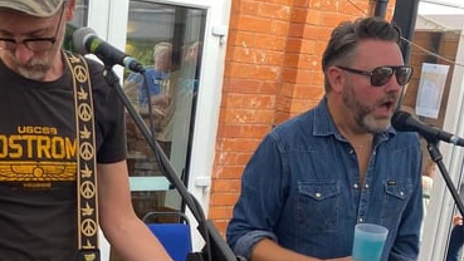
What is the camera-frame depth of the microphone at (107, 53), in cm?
199.8
